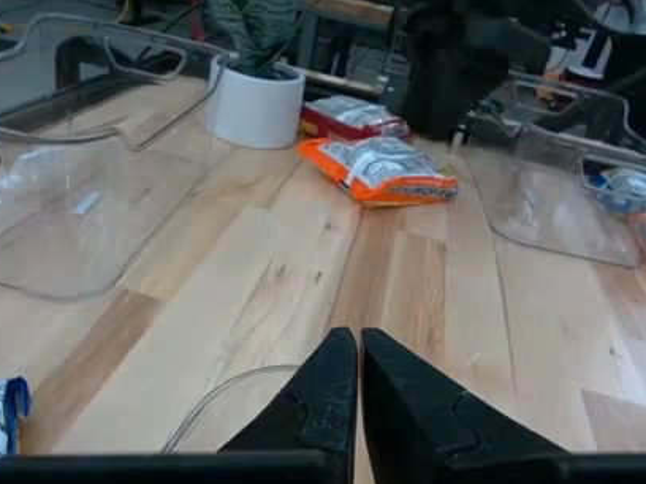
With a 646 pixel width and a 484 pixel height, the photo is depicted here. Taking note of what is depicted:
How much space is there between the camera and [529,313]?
397 mm

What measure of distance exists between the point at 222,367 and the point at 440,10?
36.4cm

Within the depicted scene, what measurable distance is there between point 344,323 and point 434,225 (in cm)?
19.5

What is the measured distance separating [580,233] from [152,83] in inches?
22.37

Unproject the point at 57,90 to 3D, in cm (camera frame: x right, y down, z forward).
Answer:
(-30.0, -17.0, 57.4)

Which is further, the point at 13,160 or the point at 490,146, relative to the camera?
the point at 490,146

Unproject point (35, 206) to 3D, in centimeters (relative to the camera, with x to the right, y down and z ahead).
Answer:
(-15.3, -1.9, 26.8)

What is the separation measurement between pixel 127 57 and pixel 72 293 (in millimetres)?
476

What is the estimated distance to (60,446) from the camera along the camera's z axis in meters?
0.225

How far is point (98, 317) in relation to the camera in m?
0.302

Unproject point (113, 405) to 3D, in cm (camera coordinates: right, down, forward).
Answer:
(-10.5, 8.2, 25.0)

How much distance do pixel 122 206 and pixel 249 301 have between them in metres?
0.101

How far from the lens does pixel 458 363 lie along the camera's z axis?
332 millimetres

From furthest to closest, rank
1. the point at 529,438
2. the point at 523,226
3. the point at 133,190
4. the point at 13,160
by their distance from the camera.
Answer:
1. the point at 523,226
2. the point at 133,190
3. the point at 13,160
4. the point at 529,438

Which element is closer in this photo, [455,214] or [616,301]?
[616,301]

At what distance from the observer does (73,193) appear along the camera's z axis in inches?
10.36

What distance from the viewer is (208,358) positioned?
29.0cm

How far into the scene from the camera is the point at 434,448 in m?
0.060

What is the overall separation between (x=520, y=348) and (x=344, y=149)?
26.2 cm

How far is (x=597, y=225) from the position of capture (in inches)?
21.24

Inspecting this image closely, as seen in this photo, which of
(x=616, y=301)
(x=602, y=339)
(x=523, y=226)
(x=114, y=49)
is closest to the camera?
(x=602, y=339)

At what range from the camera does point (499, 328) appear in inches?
14.75

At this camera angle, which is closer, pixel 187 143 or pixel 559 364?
pixel 559 364
